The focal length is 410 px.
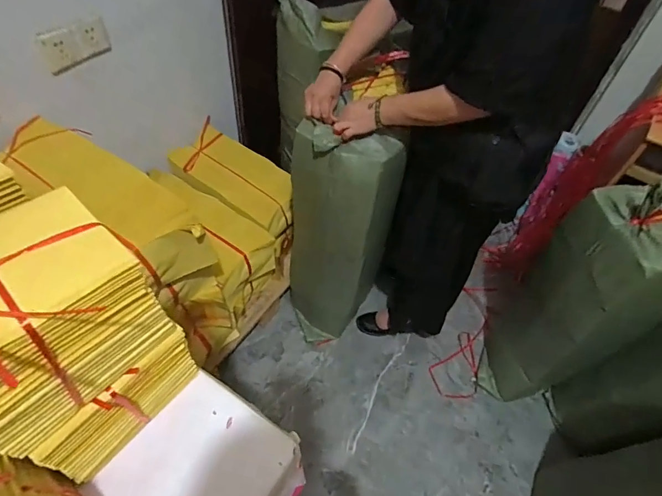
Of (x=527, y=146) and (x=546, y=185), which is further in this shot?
(x=546, y=185)

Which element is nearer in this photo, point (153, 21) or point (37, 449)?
point (37, 449)

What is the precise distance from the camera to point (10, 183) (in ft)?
1.23

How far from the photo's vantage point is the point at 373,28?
97.3 centimetres

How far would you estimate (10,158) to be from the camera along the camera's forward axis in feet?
3.26

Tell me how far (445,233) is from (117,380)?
0.87 meters

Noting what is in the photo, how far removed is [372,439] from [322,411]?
0.19 meters

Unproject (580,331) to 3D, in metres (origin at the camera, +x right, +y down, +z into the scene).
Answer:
(0.636, 0.213, 1.042)

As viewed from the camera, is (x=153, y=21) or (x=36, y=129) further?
(x=153, y=21)

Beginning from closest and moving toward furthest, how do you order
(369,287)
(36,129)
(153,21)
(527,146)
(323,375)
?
(527,146) < (36,129) < (153,21) < (323,375) < (369,287)

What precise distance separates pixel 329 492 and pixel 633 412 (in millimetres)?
926

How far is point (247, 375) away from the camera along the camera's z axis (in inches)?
57.74

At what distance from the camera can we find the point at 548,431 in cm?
142.4

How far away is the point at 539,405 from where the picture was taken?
4.793ft

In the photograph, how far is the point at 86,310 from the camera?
0.31 metres

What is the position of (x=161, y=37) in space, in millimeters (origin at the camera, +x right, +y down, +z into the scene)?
(-525, -654, 1272)

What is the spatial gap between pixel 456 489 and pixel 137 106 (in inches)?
63.18

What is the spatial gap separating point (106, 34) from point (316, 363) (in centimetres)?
121.2

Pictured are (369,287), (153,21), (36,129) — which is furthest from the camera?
(369,287)

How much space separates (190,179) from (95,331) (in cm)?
125.1

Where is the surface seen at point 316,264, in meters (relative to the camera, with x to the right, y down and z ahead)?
(-0.047, 0.056, 1.357)

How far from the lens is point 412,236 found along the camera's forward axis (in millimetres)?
1202

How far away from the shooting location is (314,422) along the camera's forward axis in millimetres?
1378
